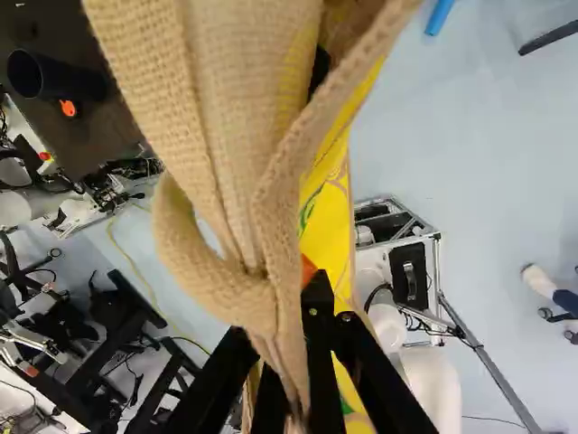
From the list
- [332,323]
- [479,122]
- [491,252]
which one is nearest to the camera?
[332,323]

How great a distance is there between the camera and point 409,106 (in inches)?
41.90

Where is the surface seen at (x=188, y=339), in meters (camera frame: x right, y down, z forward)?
(-0.925, 0.980, 1.838)

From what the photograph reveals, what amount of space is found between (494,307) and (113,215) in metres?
2.660

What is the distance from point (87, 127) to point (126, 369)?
2484 millimetres

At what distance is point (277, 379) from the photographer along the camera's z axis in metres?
0.090

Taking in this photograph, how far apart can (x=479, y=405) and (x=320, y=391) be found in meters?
2.819

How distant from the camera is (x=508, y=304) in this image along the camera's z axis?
4.715 ft

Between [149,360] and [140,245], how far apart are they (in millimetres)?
1230

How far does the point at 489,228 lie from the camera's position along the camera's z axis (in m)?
1.252

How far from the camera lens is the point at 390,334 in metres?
0.559

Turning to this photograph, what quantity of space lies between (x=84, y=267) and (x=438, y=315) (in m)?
2.309

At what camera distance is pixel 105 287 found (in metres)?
1.684

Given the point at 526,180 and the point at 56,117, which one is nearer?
the point at 56,117

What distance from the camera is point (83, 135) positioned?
0.597 meters

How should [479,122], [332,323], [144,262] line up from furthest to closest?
1. [144,262]
2. [479,122]
3. [332,323]

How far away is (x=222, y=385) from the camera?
9.4cm

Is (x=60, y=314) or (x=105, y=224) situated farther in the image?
(x=60, y=314)

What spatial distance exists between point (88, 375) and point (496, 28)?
9.093 feet

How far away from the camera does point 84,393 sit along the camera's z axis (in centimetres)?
116.1

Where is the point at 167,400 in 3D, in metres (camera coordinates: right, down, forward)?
(-1.220, 1.658, 2.006)

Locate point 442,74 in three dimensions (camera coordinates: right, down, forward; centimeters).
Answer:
(69.0, -70.8, 100.3)

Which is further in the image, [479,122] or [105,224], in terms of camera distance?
[105,224]
